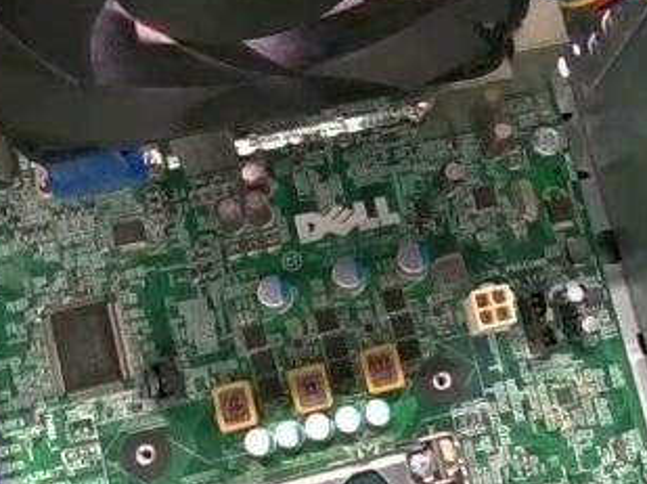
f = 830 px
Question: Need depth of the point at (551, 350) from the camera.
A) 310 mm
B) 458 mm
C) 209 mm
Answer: C

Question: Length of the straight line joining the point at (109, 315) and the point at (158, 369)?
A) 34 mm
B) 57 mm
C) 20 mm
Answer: C

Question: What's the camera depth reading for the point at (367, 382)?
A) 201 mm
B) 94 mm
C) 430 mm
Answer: A

